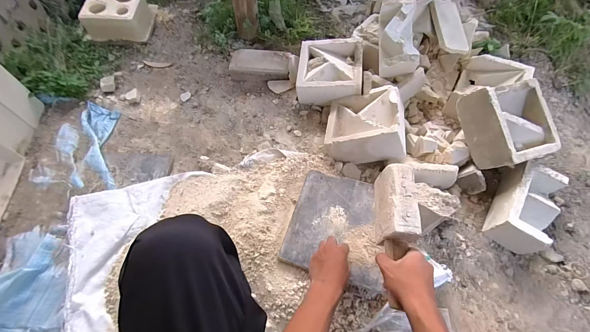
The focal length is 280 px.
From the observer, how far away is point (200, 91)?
3.230 ft

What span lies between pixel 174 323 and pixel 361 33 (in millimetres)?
961

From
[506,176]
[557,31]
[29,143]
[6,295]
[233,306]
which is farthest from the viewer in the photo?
[557,31]

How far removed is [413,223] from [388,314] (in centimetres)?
25.7

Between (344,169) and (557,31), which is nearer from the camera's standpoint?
(344,169)

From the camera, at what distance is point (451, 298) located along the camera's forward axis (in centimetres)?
64.0

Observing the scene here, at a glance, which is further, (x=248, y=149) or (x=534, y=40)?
(x=534, y=40)

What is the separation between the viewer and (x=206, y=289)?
308mm

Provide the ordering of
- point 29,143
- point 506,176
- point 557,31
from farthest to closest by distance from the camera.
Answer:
point 557,31 → point 29,143 → point 506,176

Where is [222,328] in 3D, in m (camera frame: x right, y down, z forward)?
(-0.081, 0.180, 0.309)

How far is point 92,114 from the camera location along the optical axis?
3.039 feet

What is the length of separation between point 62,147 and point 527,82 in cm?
133.5

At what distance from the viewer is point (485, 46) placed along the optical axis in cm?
97.0

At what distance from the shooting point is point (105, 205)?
0.740 meters

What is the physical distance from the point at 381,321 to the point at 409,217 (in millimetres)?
269

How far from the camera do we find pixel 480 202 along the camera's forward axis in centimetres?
75.8

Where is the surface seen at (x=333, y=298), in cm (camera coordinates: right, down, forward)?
(6.2, 21.4, 45.1)

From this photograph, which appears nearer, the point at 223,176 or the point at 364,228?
the point at 364,228

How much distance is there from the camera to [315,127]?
88.4 cm

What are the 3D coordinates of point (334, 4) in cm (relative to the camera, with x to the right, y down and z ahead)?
(17.7, -72.8, 125.6)

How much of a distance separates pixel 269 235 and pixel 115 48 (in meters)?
1.028

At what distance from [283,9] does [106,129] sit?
761 mm

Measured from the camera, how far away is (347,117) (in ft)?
2.714
